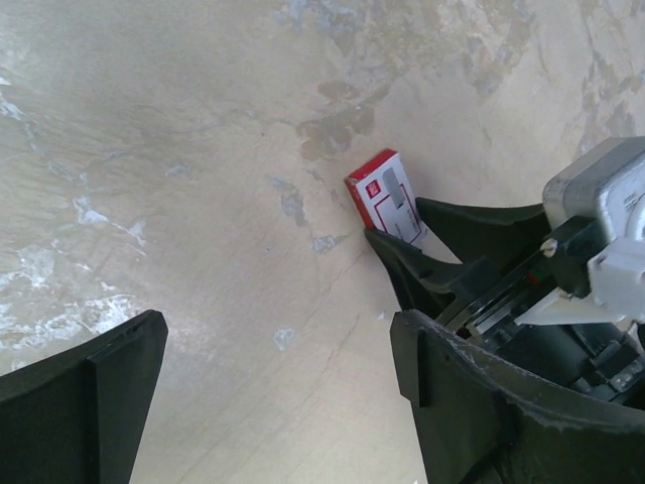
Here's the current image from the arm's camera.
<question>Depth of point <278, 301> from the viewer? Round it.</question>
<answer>28 cm</answer>
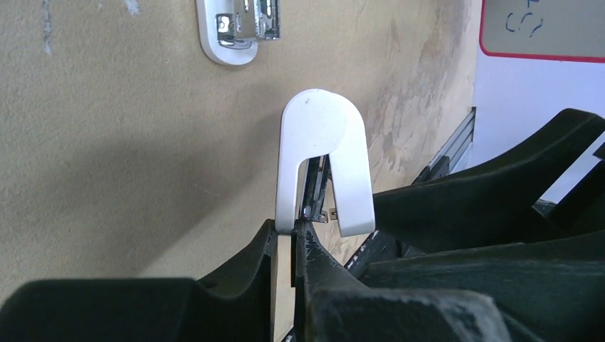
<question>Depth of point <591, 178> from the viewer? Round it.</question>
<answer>15 cm</answer>
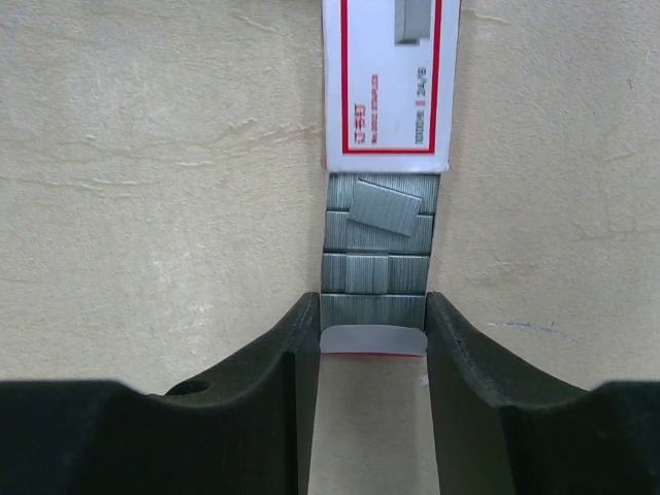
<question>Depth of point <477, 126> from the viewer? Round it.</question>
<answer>15 cm</answer>
